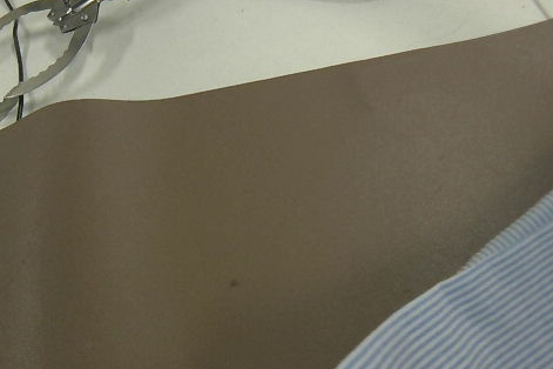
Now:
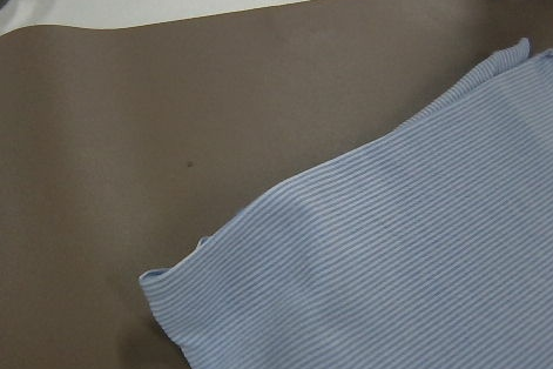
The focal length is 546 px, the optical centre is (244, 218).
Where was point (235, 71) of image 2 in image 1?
[301, 151]
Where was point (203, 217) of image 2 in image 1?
[244, 363]
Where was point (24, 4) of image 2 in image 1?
[92, 59]
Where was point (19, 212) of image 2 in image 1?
[20, 343]
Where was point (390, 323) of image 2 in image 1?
out of view
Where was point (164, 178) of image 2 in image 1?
[199, 302]
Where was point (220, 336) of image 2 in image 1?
out of view
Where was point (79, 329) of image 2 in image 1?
out of view
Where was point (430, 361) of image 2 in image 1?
out of view
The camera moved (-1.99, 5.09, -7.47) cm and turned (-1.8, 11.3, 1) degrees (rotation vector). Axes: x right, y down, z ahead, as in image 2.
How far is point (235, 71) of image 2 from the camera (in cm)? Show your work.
Match in image 1: (301, 151)
Lens distortion: small
Corrected for the turn = (301, 151) rotated by (1.8, -11.3, -1) degrees = (192, 133)
Shift in y = 133 - 71 = 62 px
Pixels from centre = 133 - 218 = -85 px
Depth = (focal length * move down - pixels from centre * move ahead) / shift = (546 * 5.09 - (-85) * (-7.47)) / 62 = (2779.14 - 634.95) / 62 = 2144.19 / 62 = 34.6 cm
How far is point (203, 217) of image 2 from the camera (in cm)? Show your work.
Match in image 1: (244, 363)
Lens distortion: small
Corrected for the turn = (244, 363) rotated by (1.8, -11.3, -1) degrees = (138, 348)
Shift in y = 348 - 217 = 131 px
Pixels from centre = 348 - 218 = 130 px
Depth = (focal length * move down - pixels from centre * move ahead) / shift = (546 * 5.09 - 130 * (-7.47)) / 131 = (2779.14 - (-971.1)) / 131 = 3750.24 / 131 = 28.6 cm
